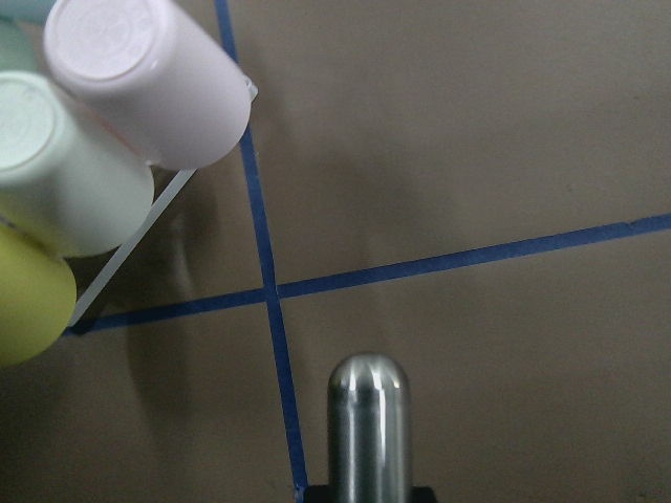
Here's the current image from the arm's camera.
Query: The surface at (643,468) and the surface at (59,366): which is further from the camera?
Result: the surface at (59,366)
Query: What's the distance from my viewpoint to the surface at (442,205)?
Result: approximately 32.4 cm
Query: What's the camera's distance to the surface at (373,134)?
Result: approximately 33.6 cm
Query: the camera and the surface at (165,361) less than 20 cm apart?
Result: no
